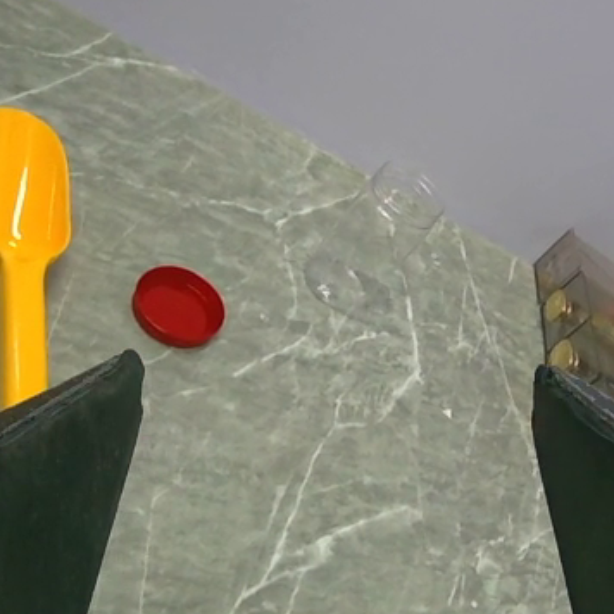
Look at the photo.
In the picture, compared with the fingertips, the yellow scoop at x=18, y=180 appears higher.
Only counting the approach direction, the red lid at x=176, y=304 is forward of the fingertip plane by 22.0 centimeters.
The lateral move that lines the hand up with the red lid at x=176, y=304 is 13.0 centimeters left.
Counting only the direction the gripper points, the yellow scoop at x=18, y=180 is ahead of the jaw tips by 23.0 centimeters.
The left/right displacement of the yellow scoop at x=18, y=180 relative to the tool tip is 20.7 centimeters left.
